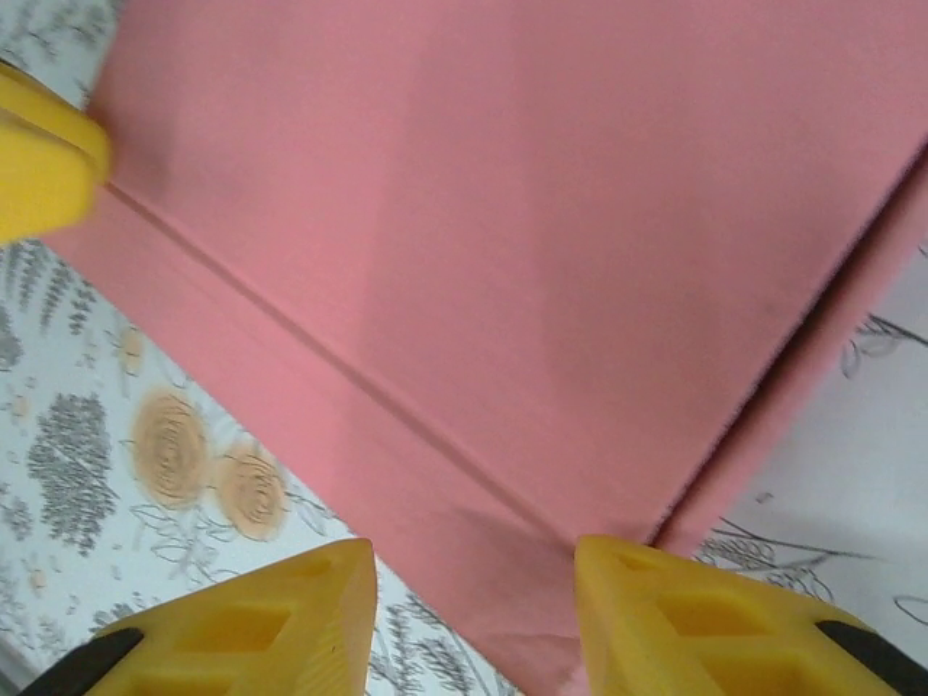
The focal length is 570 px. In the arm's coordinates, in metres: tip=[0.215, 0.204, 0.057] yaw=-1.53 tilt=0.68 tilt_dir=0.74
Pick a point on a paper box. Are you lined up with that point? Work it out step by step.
Paper box: pixel (551, 218)
Spot straight below the gripper: (509, 541)
Gap right in the image ≈ 0.010 m
Gap up in the image ≈ 0.059 m
Image right, in the arm's axes = (cos(yaw), sin(yaw)) = (cos(-1.53), sin(-1.53)) = (0.041, -0.999)
Image up, in the arm's axes = (-sin(yaw), cos(yaw)) = (0.999, 0.041)
Move = gap right * image right + gap up * image up = 0.010 * (0.041, -0.999) + 0.059 * (0.999, 0.041) = (0.059, -0.008) m
Goal = tip + move = (0.215, 0.204) + (0.059, -0.008) = (0.274, 0.196) m
Distance to move = sqrt(0.059^2 + (-0.008)^2) = 0.060 m
Lined up (within 0.02 m)? 0.060 >= 0.02, so no
